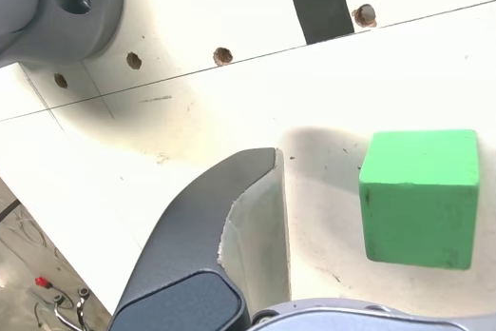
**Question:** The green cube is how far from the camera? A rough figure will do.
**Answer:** 5 inches

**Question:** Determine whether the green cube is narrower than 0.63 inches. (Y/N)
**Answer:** N

